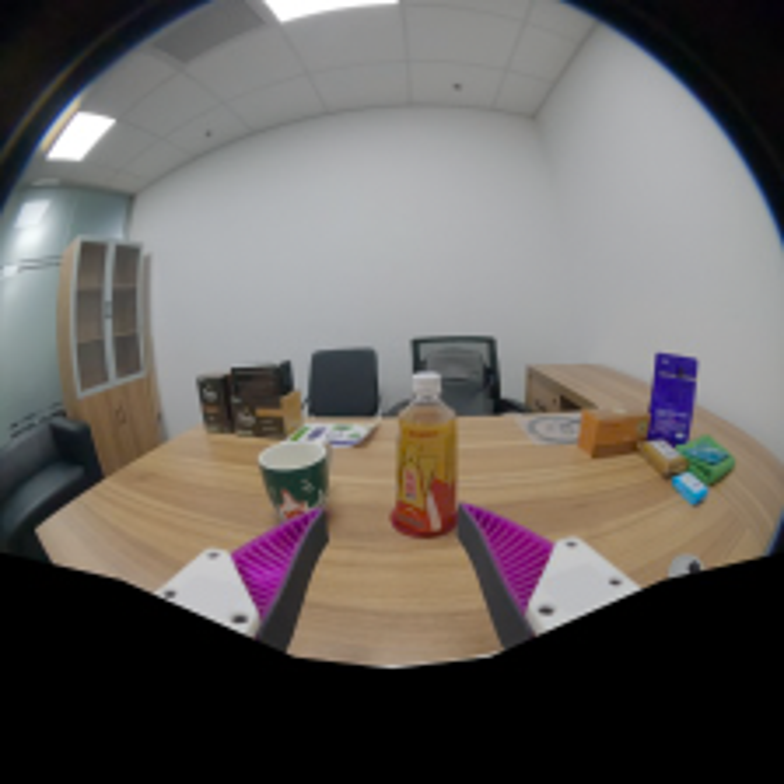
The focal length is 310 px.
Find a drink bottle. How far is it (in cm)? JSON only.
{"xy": [425, 460], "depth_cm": 31.9}
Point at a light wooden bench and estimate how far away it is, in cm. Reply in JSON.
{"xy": [386, 596], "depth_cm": 24.5}
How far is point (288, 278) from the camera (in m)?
1.865
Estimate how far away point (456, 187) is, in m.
1.673
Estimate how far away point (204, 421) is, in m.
0.695
